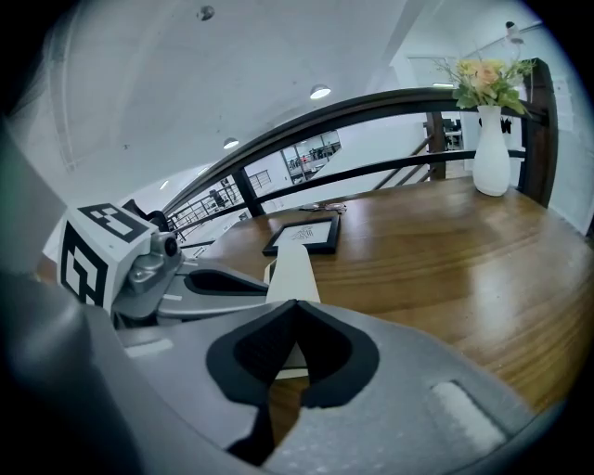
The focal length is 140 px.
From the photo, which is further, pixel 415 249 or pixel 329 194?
pixel 329 194

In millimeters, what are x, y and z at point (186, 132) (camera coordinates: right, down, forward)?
(-3128, -2863, 2807)

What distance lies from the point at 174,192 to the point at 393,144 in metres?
6.457

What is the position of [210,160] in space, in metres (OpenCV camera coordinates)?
(-3.363, -2.854, 4.562)

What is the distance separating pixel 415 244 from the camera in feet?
0.564

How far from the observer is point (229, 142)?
358.5 centimetres

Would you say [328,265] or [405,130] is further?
[405,130]

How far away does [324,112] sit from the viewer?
1.167 feet

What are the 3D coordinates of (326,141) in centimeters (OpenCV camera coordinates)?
(120.3, -381.2, 512.8)

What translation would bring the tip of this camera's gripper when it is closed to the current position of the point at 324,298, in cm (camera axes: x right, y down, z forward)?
(4.1, 2.8, 5.8)

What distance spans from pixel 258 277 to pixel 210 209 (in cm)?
518.0

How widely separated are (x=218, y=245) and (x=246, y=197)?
27.9cm

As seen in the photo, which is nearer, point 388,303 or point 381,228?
point 388,303

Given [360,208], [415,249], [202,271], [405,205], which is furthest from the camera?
[360,208]

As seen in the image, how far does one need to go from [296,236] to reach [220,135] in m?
5.495

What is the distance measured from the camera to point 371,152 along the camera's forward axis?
1493 mm

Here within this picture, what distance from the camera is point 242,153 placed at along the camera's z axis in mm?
500

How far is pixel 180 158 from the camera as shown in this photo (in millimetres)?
3394

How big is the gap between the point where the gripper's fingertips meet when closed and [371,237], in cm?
18.4

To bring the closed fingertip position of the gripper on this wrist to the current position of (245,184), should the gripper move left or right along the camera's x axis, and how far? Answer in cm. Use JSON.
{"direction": "left", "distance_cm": 22.7}

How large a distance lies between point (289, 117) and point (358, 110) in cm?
582.7

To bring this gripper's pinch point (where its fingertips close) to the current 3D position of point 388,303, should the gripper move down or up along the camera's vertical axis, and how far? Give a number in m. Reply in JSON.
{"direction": "down", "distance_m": 0.022}

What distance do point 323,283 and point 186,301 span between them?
15.7 centimetres

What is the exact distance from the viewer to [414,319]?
3.92 inches

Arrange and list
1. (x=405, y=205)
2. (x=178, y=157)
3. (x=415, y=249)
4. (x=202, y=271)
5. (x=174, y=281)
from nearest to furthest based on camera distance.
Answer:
(x=174, y=281), (x=202, y=271), (x=415, y=249), (x=405, y=205), (x=178, y=157)

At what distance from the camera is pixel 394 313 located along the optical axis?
11.4 centimetres

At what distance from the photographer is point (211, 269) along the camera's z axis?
130 millimetres
